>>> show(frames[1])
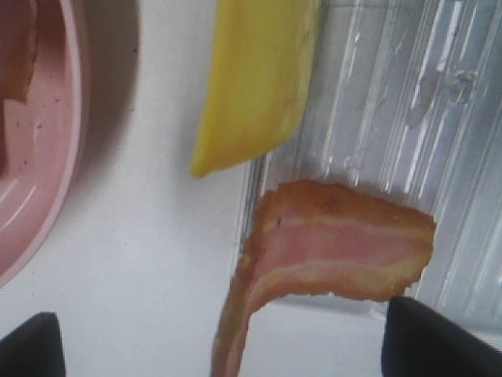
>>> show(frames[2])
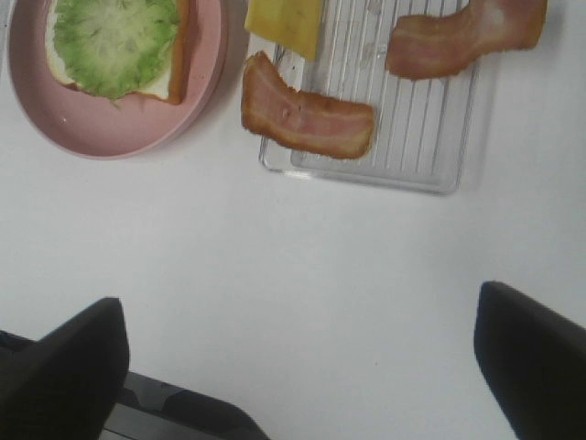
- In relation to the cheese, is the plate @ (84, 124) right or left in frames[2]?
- left
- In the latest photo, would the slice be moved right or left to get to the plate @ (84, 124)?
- left
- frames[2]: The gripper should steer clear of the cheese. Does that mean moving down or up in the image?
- down
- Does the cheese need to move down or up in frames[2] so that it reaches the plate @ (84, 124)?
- down
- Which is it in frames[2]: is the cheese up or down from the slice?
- up
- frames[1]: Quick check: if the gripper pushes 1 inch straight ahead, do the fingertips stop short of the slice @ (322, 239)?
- yes
